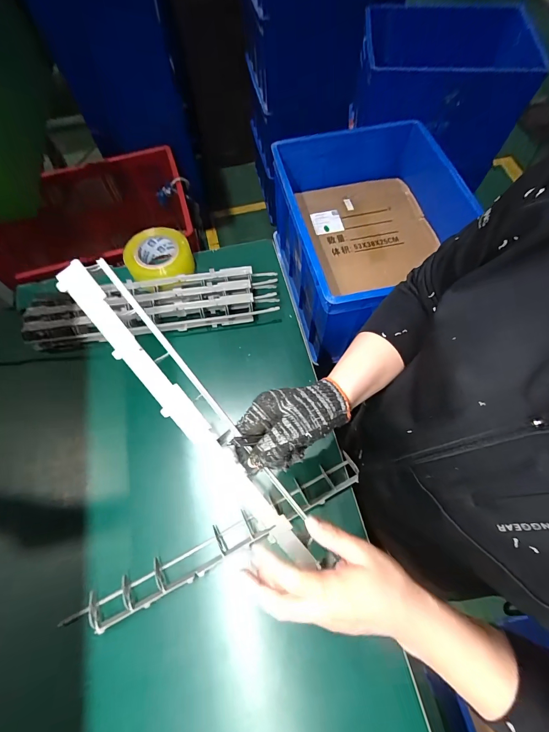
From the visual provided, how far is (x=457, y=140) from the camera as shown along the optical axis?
3.656ft

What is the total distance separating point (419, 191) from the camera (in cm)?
93.7

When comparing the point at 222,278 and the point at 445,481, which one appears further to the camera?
the point at 222,278

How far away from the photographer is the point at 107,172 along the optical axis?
138.2cm

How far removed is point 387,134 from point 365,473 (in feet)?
2.955

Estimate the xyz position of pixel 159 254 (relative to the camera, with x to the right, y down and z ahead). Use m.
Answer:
(-0.252, -0.239, 0.703)

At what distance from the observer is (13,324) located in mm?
639

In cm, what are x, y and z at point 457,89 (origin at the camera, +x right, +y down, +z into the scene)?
(55.4, -82.9, 99.5)

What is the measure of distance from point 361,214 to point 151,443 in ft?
2.644

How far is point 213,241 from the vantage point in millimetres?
1878

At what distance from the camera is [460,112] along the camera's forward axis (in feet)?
3.412

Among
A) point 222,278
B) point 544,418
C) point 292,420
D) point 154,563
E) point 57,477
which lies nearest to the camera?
point 544,418

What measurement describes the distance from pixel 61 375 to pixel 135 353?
44.4 cm

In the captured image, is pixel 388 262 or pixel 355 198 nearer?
pixel 388 262

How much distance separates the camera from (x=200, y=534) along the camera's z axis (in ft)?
1.533

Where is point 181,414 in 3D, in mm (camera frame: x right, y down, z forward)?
(-79, 42, 265)

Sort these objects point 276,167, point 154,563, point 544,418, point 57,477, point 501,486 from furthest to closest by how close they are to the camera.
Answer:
point 276,167, point 57,477, point 154,563, point 501,486, point 544,418

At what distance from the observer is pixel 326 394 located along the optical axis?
0.315 m

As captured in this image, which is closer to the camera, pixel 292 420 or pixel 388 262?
pixel 292 420

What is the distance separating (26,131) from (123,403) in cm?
137.4

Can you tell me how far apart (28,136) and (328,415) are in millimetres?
1693

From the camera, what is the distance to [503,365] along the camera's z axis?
215 millimetres

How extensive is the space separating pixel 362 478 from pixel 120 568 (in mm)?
377
